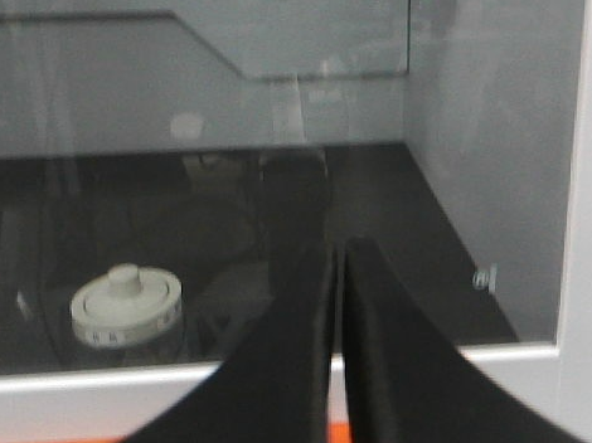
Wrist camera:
The lid: lateral and vertical shift needed to align the TCP in centimeters? Use signs: + is right and down. (-15.2, +21.0)
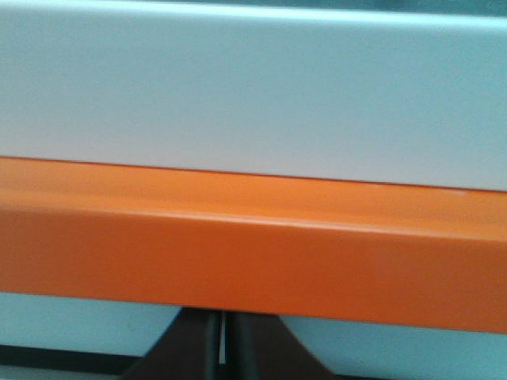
The orange bar: lateral and vertical shift needed to align the TCP in centimeters? Positive means right and down. (+3.6, -2.9)
